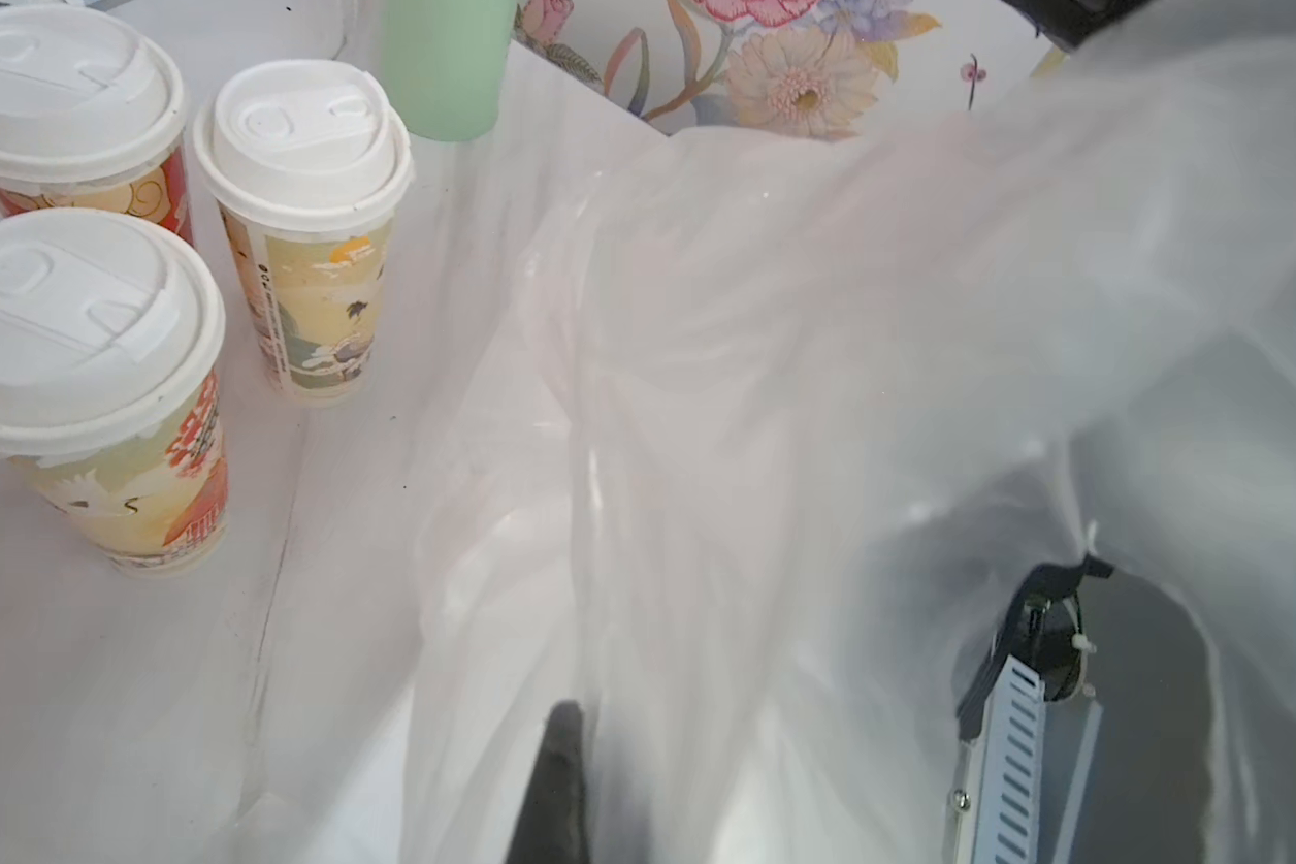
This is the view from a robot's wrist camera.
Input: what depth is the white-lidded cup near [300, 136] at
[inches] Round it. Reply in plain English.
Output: Measured from the camera, the white-lidded cup near [300, 136] is 11 inches away.
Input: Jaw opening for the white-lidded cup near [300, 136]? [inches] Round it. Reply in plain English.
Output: The span of the white-lidded cup near [300, 136] from edge to edge is 3 inches.
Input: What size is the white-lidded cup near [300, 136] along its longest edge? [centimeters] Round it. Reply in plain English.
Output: The length of the white-lidded cup near [300, 136] is about 15 centimeters.
